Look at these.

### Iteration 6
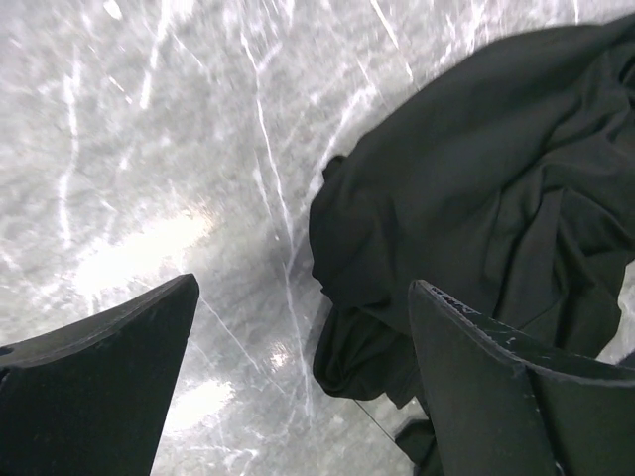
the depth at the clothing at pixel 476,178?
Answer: 11.4 inches
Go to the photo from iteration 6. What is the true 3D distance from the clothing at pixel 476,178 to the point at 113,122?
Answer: 10.2 inches

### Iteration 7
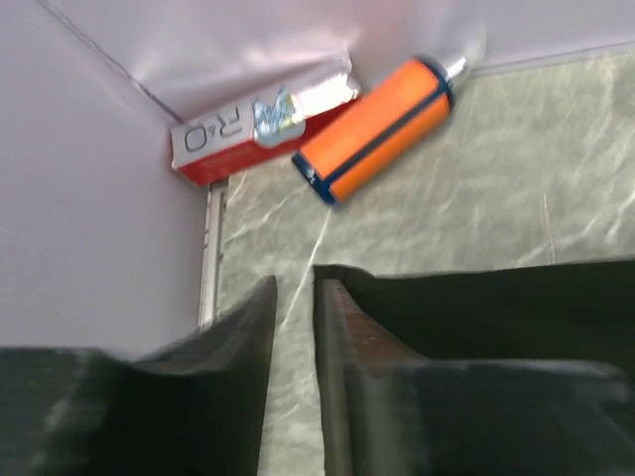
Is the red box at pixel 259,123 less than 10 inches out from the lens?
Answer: nope

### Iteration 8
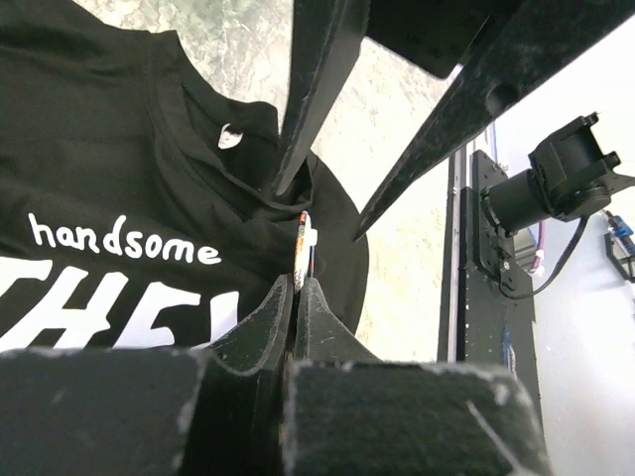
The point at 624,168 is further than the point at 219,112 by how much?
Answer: 2.9 inches

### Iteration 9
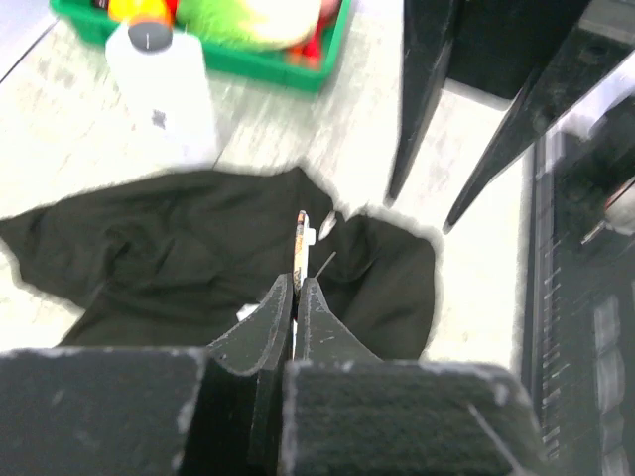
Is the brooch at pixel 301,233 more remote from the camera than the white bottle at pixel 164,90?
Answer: nope

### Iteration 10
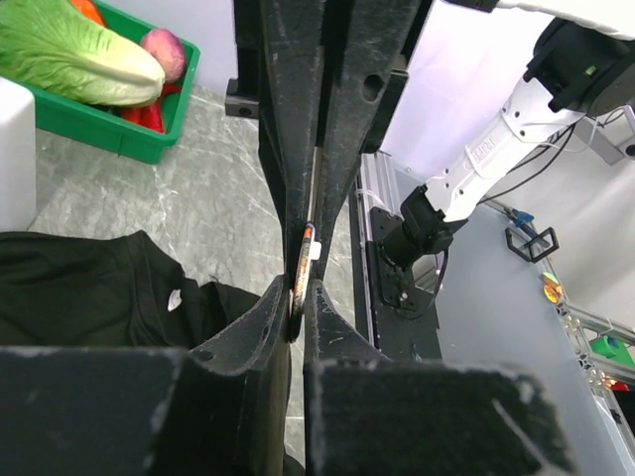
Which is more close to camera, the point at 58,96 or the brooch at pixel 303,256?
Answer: the brooch at pixel 303,256
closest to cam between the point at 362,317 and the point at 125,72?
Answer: the point at 125,72

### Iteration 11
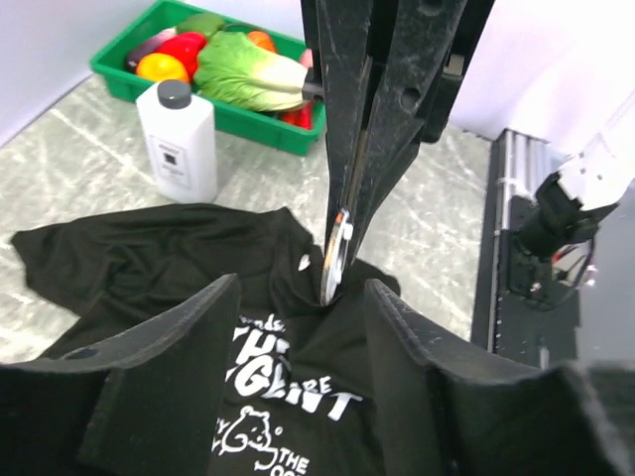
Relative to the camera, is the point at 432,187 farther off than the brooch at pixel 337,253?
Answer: yep
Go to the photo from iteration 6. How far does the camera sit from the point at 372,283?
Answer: 10.6 inches
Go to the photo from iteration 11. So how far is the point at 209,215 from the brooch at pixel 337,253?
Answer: 15.2 inches
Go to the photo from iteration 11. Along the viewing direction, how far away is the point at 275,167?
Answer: 24.4 inches
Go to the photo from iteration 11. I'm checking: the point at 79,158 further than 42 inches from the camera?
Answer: nope
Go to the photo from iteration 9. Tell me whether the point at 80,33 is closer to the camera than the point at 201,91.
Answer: nope
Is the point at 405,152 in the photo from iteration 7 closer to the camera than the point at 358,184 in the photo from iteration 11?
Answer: nope
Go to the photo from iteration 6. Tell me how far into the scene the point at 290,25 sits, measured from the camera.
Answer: 11.2 inches
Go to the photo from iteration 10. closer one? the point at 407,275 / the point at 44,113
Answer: the point at 44,113
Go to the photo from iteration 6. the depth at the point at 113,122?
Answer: 10.1 inches
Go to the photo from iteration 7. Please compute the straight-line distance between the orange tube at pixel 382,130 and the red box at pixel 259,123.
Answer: 4.6 inches
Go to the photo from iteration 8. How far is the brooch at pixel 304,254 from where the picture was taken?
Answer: 5.6 inches
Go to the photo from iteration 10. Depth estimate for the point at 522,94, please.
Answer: 16.5 inches
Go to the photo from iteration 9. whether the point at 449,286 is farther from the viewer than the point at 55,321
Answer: yep
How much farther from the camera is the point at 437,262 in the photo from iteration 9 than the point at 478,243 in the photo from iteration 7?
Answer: 6.3 inches
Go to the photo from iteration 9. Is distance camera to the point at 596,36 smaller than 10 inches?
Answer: yep
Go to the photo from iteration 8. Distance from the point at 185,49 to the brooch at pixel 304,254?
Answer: 9.5 inches
